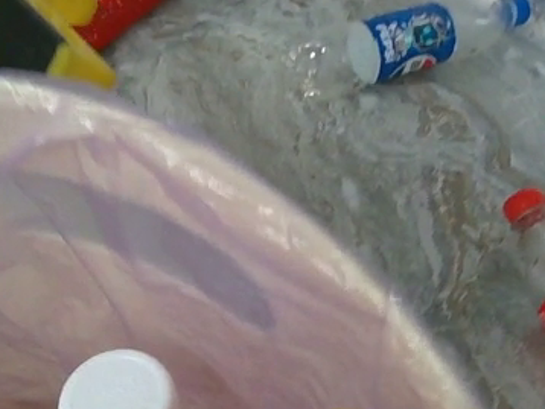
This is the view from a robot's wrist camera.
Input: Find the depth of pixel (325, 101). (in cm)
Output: Close to 55.6 centimetres.
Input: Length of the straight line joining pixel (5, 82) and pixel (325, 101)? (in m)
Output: Approximately 0.452 metres.
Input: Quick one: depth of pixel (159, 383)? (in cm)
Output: Somewhere near 15.2 centimetres.
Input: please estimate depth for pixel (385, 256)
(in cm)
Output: Looks like 45.4 centimetres.
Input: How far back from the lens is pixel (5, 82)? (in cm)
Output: Somewhere near 12.2 centimetres.
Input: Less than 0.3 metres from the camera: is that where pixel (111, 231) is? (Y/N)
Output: Y
